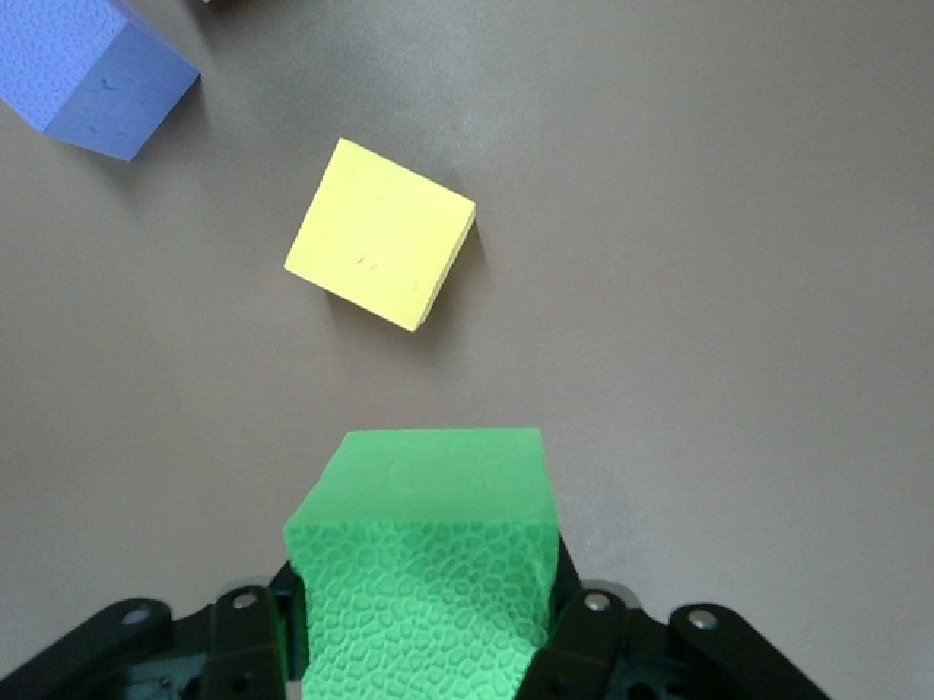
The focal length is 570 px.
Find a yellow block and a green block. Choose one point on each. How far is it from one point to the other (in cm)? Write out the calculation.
Yellow block: pixel (384, 232), depth ≈ 23.8 cm
Green block: pixel (423, 538), depth ≈ 11.7 cm
Offset in the image plane ≈ 9.4 cm
Depth offset = 23.8 − 11.7 = 12.1 cm
Distance = √(offset in the image plane² + depth offset²) = √(9.4² + 12.1²) = 15.3 cm
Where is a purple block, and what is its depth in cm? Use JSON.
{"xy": [92, 76], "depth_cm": 23.4}
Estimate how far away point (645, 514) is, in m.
0.318
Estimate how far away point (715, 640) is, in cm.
10.0
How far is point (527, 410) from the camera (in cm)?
31.0
